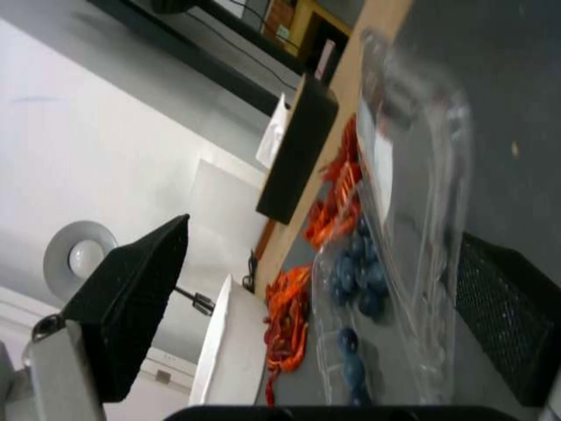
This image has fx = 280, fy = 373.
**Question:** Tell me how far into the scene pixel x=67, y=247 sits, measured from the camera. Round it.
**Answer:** 55cm.

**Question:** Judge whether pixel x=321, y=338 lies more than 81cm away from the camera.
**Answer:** no

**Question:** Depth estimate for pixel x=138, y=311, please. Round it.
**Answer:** Maybe 8cm.

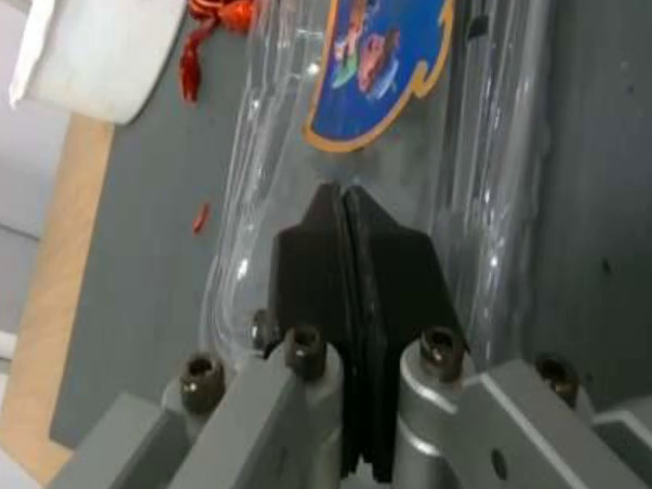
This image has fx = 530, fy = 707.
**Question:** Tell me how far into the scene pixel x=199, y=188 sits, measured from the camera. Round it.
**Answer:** 30cm.

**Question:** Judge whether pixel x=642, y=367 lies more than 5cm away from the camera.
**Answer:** yes

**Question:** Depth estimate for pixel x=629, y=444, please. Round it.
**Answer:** Maybe 8cm.

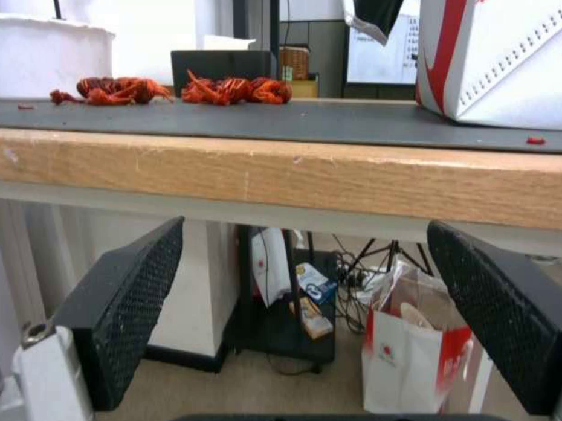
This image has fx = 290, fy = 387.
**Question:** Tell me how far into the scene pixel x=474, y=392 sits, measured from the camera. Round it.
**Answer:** 81cm.

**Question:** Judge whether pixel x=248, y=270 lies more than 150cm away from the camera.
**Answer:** no

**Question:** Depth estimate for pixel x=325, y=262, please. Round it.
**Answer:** Maybe 161cm.

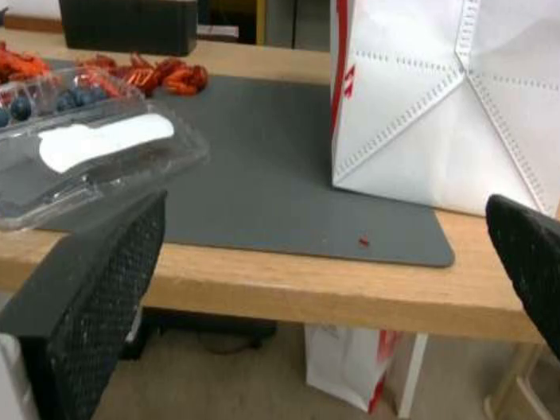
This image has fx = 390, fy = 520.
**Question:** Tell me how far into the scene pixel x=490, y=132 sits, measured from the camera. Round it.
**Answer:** 33cm.

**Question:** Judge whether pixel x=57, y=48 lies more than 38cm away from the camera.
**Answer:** yes

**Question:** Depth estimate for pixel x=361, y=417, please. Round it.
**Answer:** Maybe 113cm.

